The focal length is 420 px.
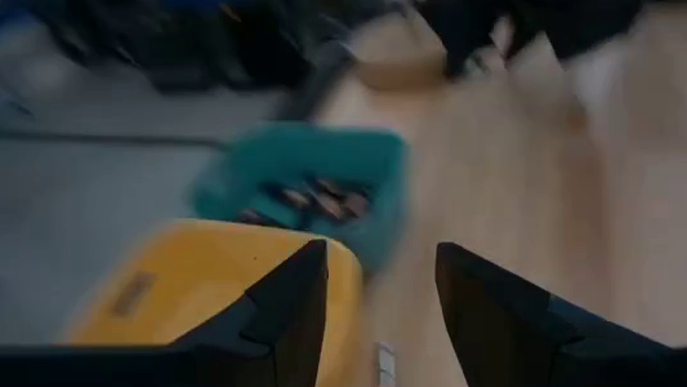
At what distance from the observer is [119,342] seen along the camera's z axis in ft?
0.841

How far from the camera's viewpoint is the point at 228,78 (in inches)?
98.77

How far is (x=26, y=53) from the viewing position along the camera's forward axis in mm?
3406

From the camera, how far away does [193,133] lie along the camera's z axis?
2294 mm

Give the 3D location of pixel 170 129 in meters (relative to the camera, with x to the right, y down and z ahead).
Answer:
(-0.995, -0.368, 2.386)

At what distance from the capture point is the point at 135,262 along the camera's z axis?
268mm

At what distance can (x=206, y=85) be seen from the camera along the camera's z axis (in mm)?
2628

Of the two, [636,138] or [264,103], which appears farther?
[264,103]

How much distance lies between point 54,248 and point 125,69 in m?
2.034

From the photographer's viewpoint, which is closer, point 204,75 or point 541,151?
point 541,151

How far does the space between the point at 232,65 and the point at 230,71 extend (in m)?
0.051

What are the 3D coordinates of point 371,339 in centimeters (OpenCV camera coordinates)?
(1.7, 8.8, 25.3)

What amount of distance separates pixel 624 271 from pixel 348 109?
301 millimetres

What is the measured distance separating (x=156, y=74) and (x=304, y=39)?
104.9cm

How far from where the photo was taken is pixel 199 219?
0.926 feet

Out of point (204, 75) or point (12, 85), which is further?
point (12, 85)

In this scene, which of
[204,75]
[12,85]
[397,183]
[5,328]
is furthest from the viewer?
[12,85]

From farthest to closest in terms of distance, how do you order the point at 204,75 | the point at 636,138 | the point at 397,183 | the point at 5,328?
the point at 204,75
the point at 5,328
the point at 636,138
the point at 397,183

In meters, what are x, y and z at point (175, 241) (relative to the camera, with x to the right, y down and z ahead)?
(-0.115, 0.033, 0.285)

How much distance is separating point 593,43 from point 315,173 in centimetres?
23.3

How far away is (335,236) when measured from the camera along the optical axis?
0.241 m

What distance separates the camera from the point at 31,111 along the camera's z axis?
10.371ft

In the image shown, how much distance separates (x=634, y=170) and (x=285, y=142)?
0.867 ft
